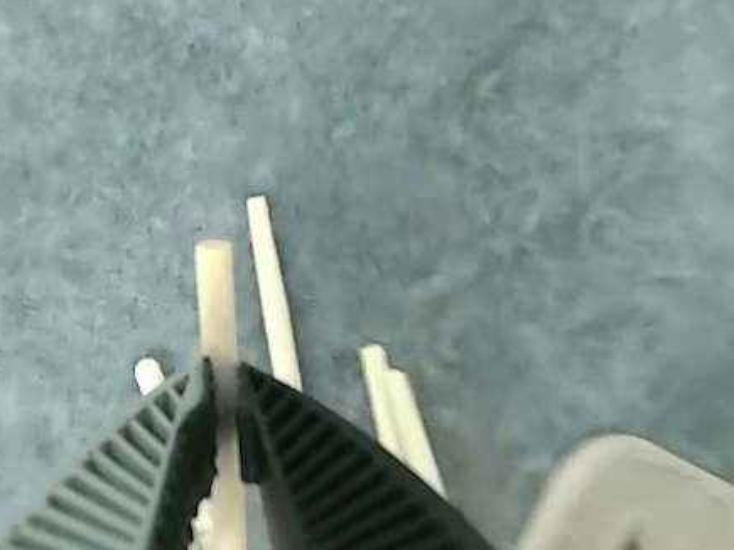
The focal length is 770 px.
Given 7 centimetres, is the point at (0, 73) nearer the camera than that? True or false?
False.
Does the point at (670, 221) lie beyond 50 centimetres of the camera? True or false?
False.
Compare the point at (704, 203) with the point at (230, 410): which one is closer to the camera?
The point at (230, 410).
